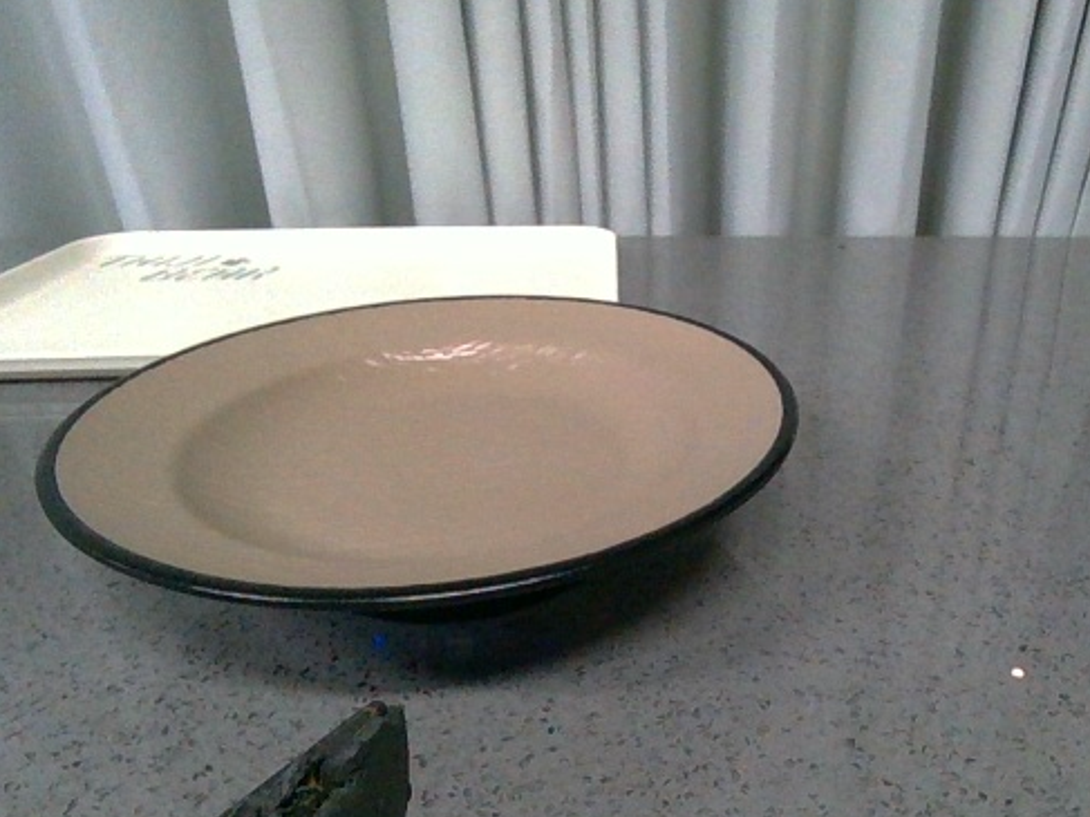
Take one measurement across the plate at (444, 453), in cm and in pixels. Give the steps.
True size: about 21.0 cm
Edge pixels: (39, 488), (795, 422)
Size in pixels = sqrt((795 - 39)^2 + (488 - 422)^2) = 759 px
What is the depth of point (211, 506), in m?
0.270
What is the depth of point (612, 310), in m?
0.366
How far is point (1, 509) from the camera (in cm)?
32.4
